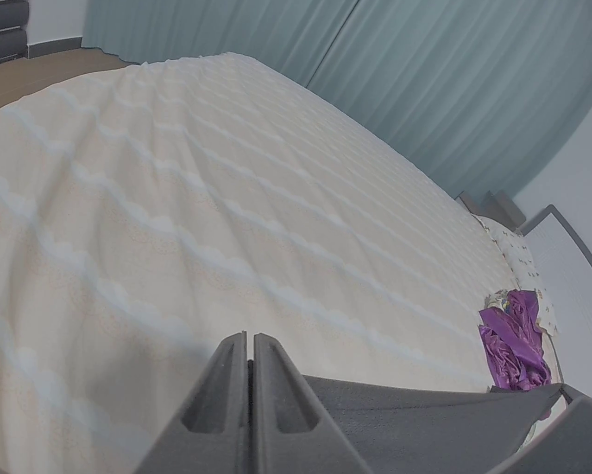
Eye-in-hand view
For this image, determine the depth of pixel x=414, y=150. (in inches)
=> 55.6
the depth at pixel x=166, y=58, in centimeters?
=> 114.0
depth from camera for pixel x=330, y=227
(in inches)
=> 13.5
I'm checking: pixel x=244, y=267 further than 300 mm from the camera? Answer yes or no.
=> no
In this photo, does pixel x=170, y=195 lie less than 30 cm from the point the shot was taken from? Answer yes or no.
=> yes
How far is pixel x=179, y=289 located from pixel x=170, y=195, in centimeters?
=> 10.2
